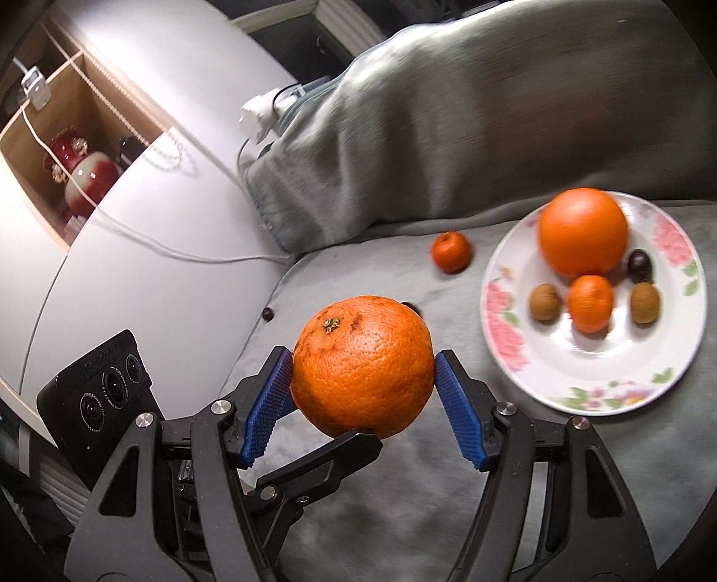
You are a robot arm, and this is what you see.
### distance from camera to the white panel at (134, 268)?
35.0 cm.

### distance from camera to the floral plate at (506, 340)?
16.3 cm.

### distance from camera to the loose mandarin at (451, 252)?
24.9 cm.

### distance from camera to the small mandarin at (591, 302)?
12.5 cm.

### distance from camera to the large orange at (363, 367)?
10.2 cm.

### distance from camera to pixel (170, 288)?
39.7 cm.

